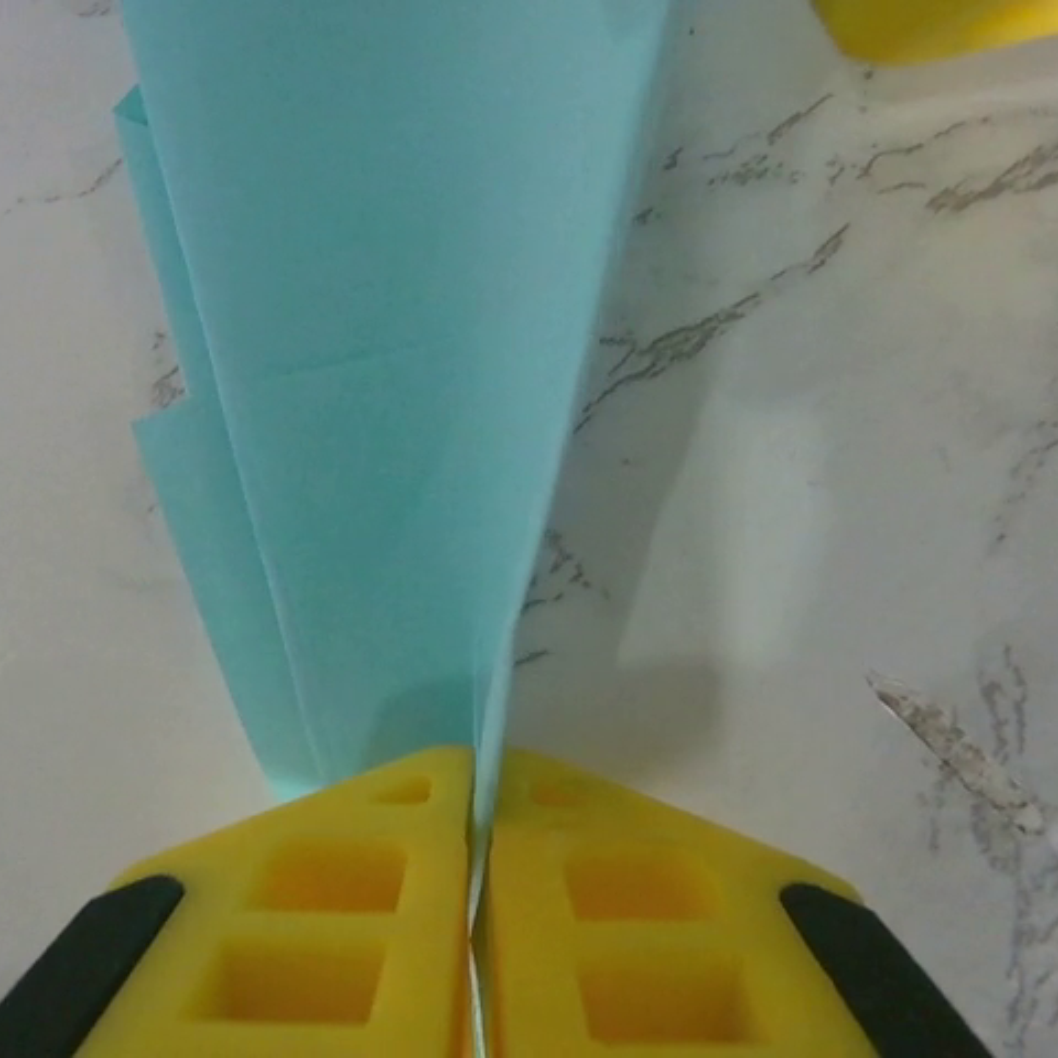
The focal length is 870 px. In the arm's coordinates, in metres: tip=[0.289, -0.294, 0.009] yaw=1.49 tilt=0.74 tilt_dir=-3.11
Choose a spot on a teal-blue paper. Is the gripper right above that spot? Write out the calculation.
Teal-blue paper: pixel (380, 186)
Spot straight below the gripper: (482, 794)
Gap right in the picture ≈ -0.013 m
Gap up in the picture ≈ 0.071 m
Picture right, in the arm's axes = (cos(yaw), sin(yaw)) = (cos(1.49), sin(1.49)) = (0.081, 0.997)
Picture up, in the arm's axes = (-sin(yaw), cos(yaw)) = (-0.997, 0.081)
Move = gap right * picture right + gap up * picture up = -0.013 * (0.081, 0.997) + 0.071 * (-0.997, 0.081) = (-0.072, -0.007) m
New position = tip + move = (0.289, -0.294) + (-0.072, -0.007) = (0.217, -0.301) m
Length of the move = sqrt((-0.072)^2 + (-0.007)^2) = 0.072 m
Lined up (within 0.02 m)? 0.072 >= 0.02, so no
